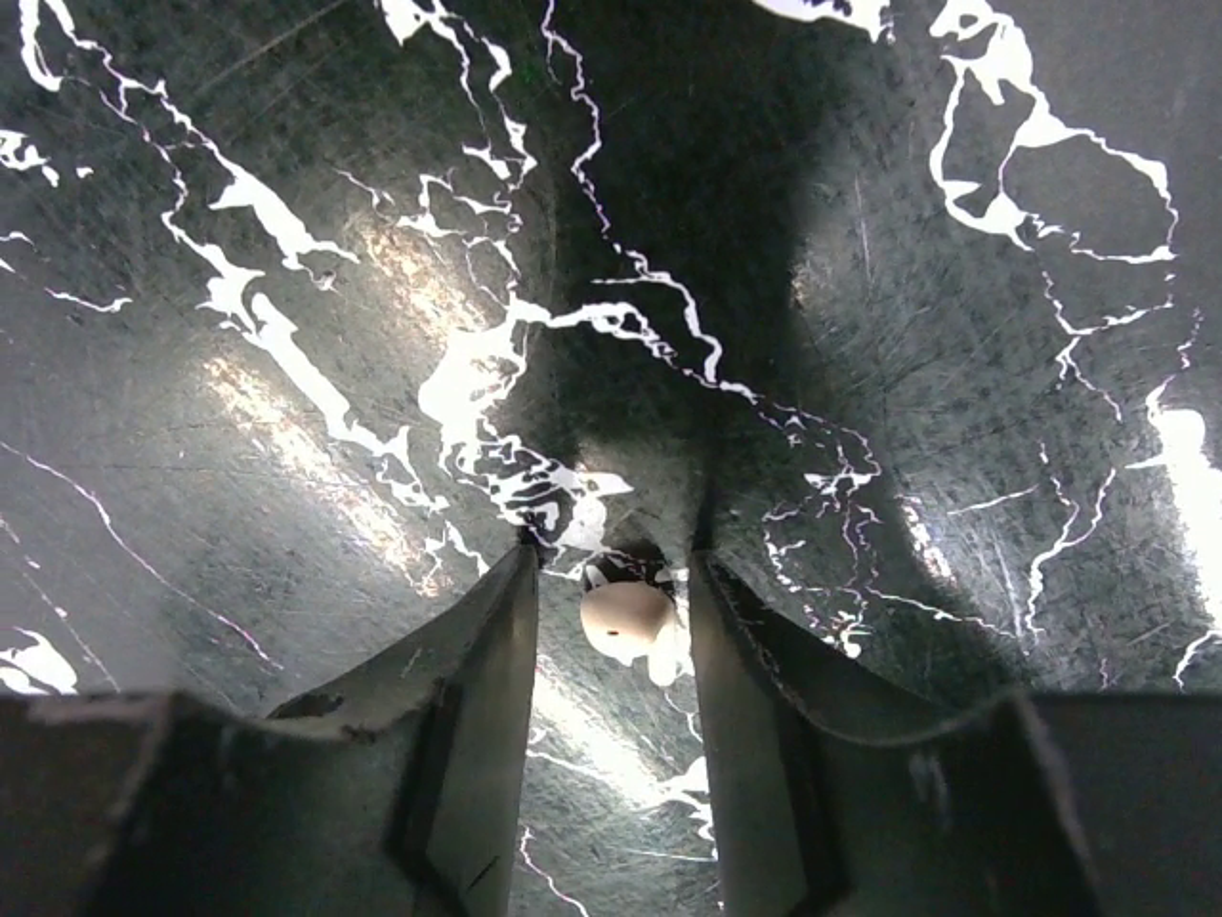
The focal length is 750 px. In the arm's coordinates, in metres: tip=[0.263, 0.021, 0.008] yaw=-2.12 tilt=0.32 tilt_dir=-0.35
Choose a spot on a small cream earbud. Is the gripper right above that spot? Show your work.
Small cream earbud: pixel (629, 612)
Going straight down, the gripper lands at: (610, 558)
Error right in the picture: about 0.004 m
Error up in the picture: about -0.009 m
Picture right, in the arm's axes = (cos(yaw), sin(yaw)) = (cos(-2.12), sin(-2.12)) = (-0.522, -0.853)
Picture up, in the arm's axes = (-sin(yaw), cos(yaw)) = (0.853, -0.522)
Move = error right * picture right + error up * picture up = 0.004 * (-0.522, -0.853) + (-0.009) * (0.853, -0.522) = (-0.010, 0.001) m
Target = tip + move = (0.263, 0.021) + (-0.010, 0.001) = (0.253, 0.022) m
Distance to move = sqrt((-0.010)^2 + 0.001^2) = 0.010 m
Lined up (within 0.02 m)? 0.010 < 0.02, so yes
